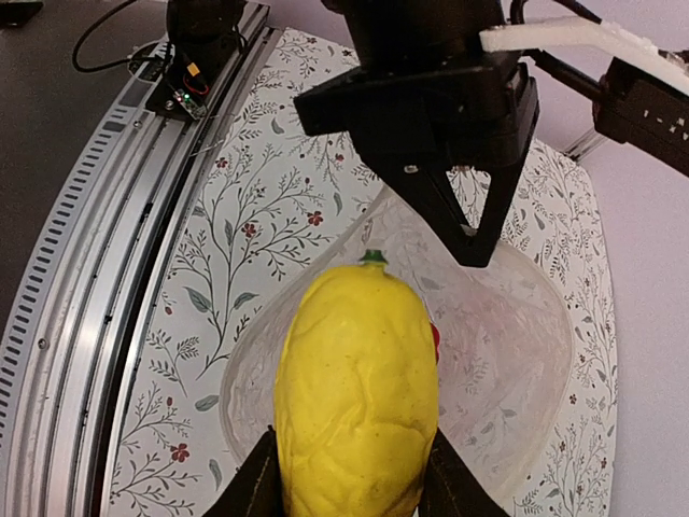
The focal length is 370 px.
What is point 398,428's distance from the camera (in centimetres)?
6.9

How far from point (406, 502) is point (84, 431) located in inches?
13.08

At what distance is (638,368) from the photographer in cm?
47.1

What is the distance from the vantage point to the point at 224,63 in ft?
1.479

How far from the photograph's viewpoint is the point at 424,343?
7.8 cm

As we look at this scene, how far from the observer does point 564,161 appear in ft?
2.195

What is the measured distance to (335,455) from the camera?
6.7 cm

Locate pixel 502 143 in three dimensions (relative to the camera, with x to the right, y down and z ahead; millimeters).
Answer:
(40, -29, 86)

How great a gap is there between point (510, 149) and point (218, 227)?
0.338 metres

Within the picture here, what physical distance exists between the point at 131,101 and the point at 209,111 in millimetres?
108

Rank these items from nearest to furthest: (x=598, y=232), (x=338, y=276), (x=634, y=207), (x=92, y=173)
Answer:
(x=338, y=276)
(x=92, y=173)
(x=634, y=207)
(x=598, y=232)

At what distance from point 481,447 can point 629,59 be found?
0.417 meters

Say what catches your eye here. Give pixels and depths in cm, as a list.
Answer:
- yellow lemon-like toy [355,377]: 7.0 cm

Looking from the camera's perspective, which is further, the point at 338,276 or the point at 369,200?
the point at 369,200

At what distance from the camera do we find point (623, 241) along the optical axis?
0.574 m

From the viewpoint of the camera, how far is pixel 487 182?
542 mm

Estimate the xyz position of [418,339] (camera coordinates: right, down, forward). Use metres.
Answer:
(0.016, 0.018, 0.077)

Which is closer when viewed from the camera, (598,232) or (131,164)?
(131,164)
